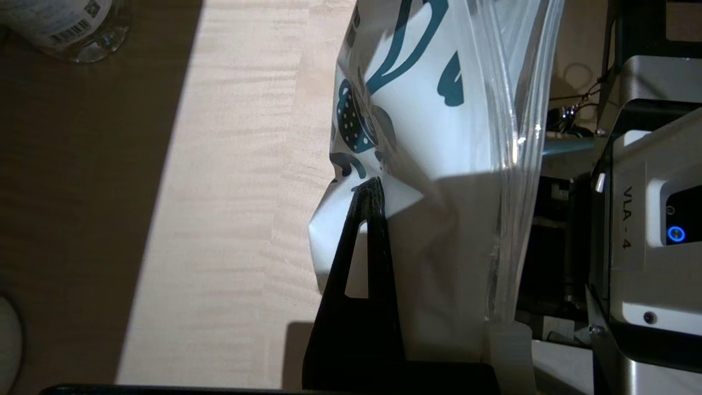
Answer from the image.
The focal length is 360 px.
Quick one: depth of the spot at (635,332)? I'd say 338 mm.
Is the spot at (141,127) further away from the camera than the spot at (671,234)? No.
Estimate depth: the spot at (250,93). The camera is 248 mm from the spot at (250,93).
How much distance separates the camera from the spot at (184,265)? Its depth is about 225 mm.
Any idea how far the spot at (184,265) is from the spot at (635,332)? 403 mm
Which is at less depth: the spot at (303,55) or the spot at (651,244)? Should be the spot at (303,55).
